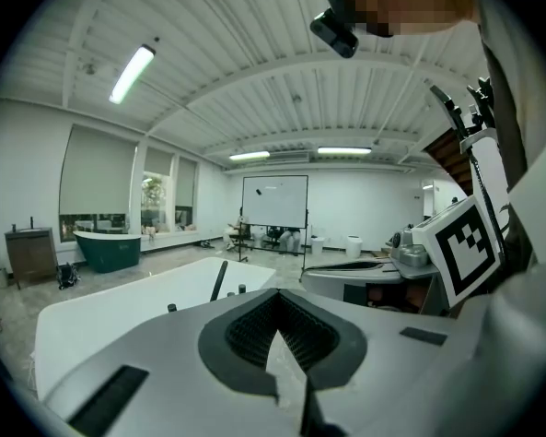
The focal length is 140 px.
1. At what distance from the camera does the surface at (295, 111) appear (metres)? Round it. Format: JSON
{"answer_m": 2.1}
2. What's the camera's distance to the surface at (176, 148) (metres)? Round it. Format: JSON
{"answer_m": 3.1}
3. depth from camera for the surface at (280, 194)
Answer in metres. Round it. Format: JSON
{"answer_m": 2.4}
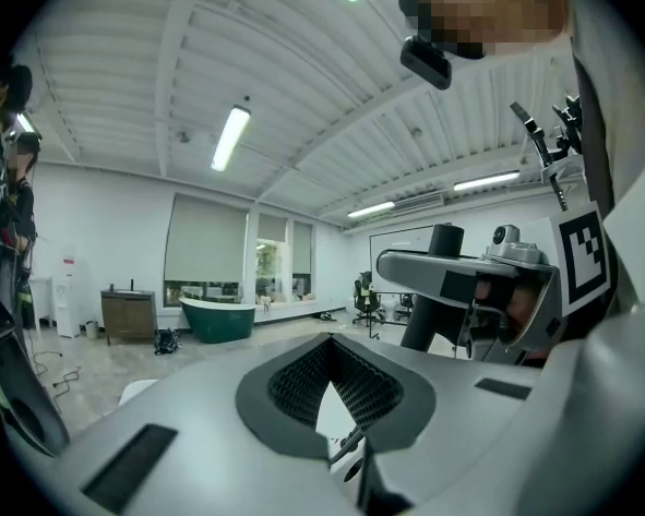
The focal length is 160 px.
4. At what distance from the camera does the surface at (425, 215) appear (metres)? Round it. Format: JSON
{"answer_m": 3.3}
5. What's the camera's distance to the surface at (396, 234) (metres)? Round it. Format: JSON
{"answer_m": 2.2}
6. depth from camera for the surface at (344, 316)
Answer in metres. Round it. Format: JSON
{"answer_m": 4.2}
